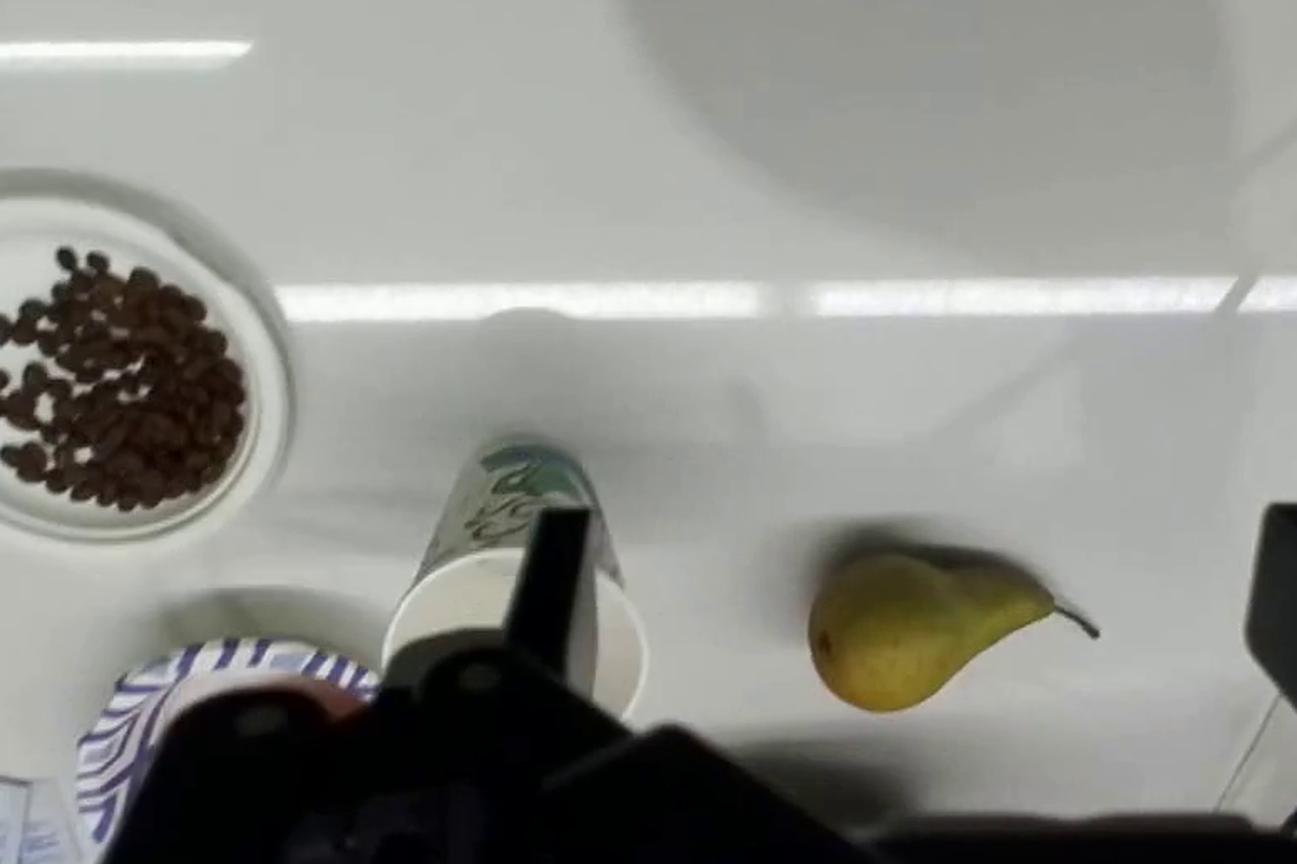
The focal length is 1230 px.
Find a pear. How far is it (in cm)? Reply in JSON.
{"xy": [916, 633], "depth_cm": 48.8}
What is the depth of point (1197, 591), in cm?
56.0
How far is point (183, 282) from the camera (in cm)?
45.3
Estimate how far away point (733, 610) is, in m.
0.540
